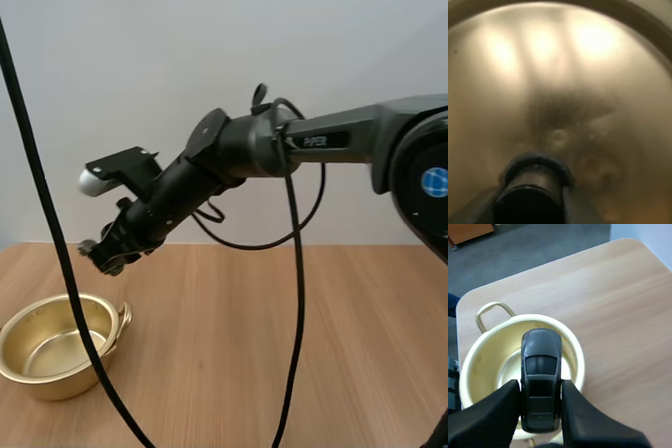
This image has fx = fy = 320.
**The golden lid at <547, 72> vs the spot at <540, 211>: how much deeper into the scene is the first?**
1.2 in.

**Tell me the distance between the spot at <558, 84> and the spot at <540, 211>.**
2.3 in.

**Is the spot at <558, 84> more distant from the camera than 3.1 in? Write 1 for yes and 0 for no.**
1

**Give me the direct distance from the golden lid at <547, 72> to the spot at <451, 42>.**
1.8 in.

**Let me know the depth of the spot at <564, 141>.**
5.8 in.

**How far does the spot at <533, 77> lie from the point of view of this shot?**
5.6 in.

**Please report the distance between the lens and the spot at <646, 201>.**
5.8 in.

